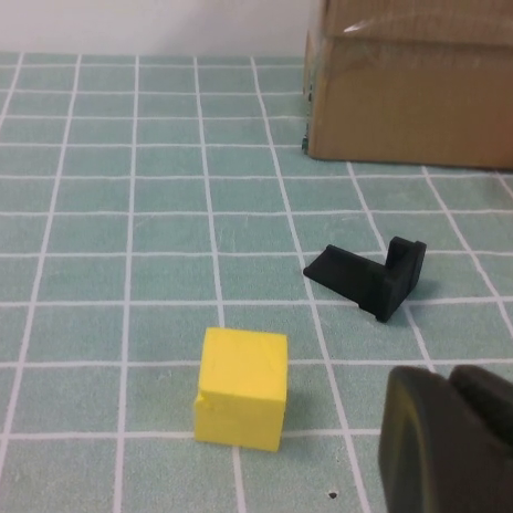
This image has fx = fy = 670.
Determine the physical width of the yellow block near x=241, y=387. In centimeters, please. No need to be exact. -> I'd put it at 3 centimeters.
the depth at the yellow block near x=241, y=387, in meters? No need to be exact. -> 0.26 meters or so.
